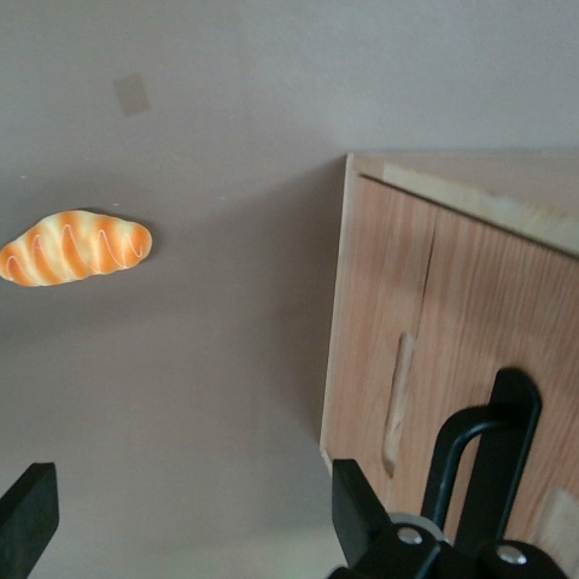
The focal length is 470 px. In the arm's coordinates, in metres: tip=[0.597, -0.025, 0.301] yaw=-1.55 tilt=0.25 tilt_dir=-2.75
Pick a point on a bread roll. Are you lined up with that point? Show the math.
Bread roll: at (71, 246)
Going straight down, the gripper lands at: (181, 229)
Offset right in the image ≈ -0.094 m
Offset up in the image ≈ -0.003 m
Image right, in the arm's axes = (cos(yaw), sin(yaw)) = (cos(-1.55), sin(-1.55)) = (0.021, -1.000)
Image up, in the arm's axes = (-sin(yaw), cos(yaw)) = (1.000, 0.021)
Move = offset right × image right + offset up × image up = -0.094 × (0.021, -1.000) + (-0.003) × (1.000, 0.021) = (-0.005, 0.094) m
Target = tip + move = (0.597, -0.025) + (-0.005, 0.094) = (0.592, 0.069) m
Distance to move = √((-0.005)² + 0.094²) = 0.094 m
Lined up (within 0.02 m)? 0.094 ≥ 0.02, so no
